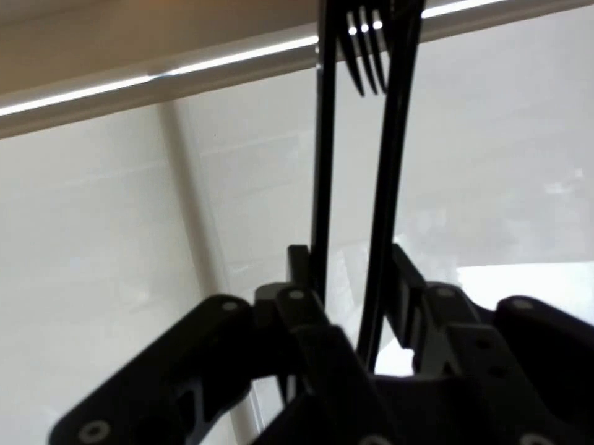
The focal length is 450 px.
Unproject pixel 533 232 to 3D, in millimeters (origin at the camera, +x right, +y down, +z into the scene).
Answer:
(408, 18, 825)

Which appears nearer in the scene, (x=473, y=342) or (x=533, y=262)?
(x=473, y=342)

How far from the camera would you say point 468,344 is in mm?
100

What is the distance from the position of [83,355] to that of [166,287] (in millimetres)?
187

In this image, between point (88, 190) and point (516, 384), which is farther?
point (88, 190)

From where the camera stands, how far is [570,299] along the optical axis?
83.7 centimetres

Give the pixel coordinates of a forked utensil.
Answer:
(390, 186)

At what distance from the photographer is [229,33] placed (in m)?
0.758

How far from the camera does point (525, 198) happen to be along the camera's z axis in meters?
0.821

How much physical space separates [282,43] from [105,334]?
60.5 cm

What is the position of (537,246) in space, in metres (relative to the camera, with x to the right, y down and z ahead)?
(0.416, 0.043, 0.827)

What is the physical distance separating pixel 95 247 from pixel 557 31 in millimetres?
881

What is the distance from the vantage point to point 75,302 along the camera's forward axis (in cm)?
77.5

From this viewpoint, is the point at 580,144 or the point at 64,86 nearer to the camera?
the point at 64,86

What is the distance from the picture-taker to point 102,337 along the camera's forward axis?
2.573 ft

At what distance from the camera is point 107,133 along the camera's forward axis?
31.01 inches

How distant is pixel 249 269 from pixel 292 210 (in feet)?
0.450

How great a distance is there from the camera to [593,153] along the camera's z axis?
825 mm
